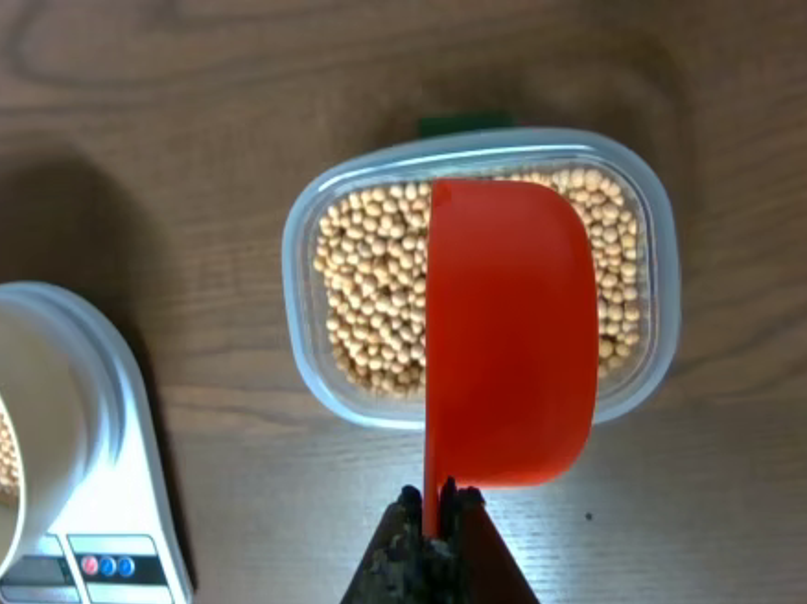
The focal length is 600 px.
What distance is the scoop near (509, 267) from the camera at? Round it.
10cm
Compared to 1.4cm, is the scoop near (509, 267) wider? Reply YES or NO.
YES
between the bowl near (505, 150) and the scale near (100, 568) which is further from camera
the scale
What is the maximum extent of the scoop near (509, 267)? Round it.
5cm
